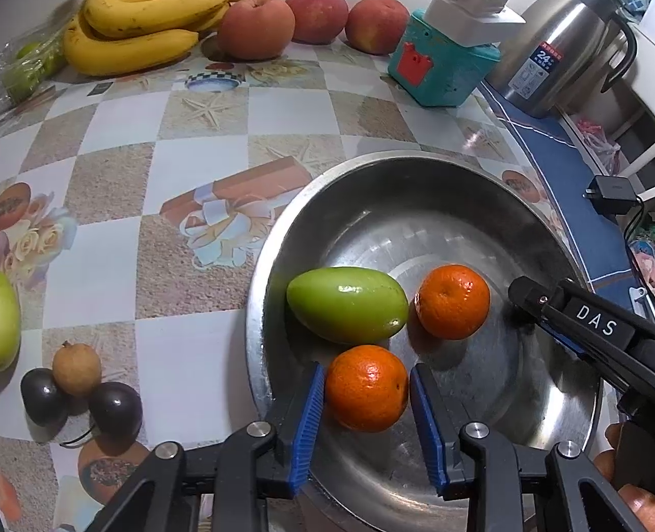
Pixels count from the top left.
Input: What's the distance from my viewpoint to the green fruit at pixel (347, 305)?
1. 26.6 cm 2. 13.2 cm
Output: 2.
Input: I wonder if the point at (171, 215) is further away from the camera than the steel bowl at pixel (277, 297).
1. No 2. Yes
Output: 2.
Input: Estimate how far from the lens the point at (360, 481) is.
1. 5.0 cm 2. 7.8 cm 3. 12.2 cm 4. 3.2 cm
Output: 3.
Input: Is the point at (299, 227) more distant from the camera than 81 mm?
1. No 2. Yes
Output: 2.
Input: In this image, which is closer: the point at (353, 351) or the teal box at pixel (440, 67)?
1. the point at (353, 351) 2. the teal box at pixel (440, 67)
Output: 1.
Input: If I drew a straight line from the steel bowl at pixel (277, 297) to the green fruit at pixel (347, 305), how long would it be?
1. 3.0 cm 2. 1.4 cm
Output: 1.
